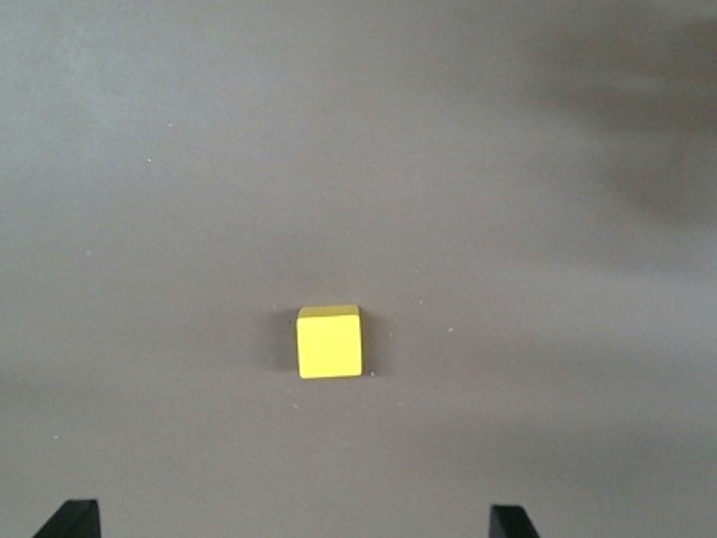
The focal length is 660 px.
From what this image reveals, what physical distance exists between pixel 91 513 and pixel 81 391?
18.76 inches

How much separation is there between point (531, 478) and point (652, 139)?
31.0cm

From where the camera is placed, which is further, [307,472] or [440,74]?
[307,472]

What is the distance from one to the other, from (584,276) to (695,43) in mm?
208

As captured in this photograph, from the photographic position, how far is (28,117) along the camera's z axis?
549 millimetres

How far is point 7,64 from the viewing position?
0.544 metres

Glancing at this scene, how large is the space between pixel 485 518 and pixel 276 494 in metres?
0.190

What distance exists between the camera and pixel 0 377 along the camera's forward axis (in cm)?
57.8

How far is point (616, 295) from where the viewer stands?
56.9cm

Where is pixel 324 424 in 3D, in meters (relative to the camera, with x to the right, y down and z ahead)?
(-0.030, 0.137, 0.583)

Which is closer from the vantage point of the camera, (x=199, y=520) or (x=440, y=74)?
(x=440, y=74)

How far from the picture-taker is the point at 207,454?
587mm

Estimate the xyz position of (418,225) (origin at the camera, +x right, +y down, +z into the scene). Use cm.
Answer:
(5.0, -3.7, 56.1)

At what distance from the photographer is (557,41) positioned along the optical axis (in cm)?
54.2

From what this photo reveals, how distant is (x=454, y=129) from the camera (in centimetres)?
55.1

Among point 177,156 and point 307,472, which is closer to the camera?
point 177,156

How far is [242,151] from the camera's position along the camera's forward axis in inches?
21.78

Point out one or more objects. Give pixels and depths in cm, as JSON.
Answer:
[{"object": "block", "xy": [327, 341], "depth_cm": 52.2}]
